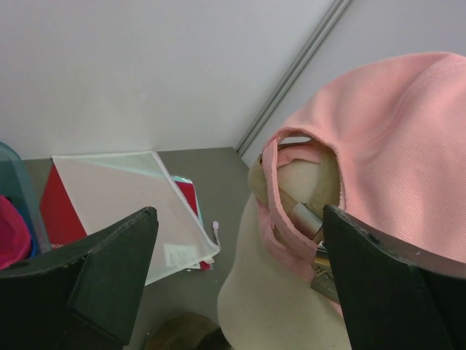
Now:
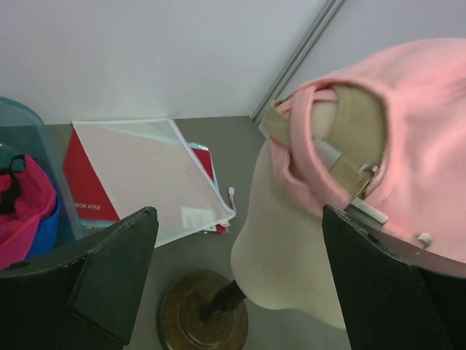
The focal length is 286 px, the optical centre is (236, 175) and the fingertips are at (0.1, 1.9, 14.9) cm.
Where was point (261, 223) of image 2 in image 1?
[248, 279]
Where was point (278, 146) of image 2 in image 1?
[262, 207]
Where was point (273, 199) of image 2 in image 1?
[260, 257]
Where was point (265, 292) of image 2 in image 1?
[253, 344]
